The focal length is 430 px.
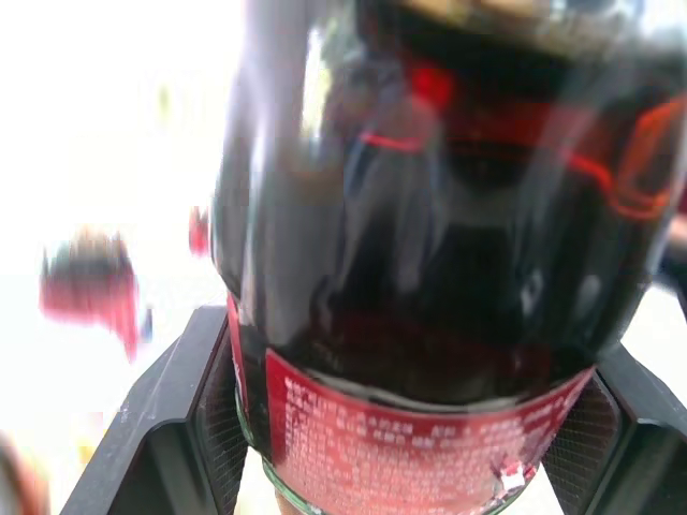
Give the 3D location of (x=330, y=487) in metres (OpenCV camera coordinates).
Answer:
(-0.002, 0.033, 0.062)

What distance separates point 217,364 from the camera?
2.61 inches

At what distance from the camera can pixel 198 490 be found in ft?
0.214

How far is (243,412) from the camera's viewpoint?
0.225 ft

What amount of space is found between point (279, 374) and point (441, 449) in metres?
0.024

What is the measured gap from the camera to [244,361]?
0.201 ft

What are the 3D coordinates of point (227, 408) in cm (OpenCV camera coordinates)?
(-1.9, 2.4, 6.9)

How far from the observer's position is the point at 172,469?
6.1 centimetres

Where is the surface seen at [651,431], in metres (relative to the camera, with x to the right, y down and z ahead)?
(0.043, 0.024, 0.058)

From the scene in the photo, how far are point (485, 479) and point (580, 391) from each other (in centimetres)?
2.0

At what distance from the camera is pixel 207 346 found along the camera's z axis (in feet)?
0.227

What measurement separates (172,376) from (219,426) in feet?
0.036

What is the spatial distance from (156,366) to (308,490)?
0.031 metres

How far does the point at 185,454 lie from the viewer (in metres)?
0.061

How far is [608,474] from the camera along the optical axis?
0.206 feet

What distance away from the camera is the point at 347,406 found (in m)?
0.054
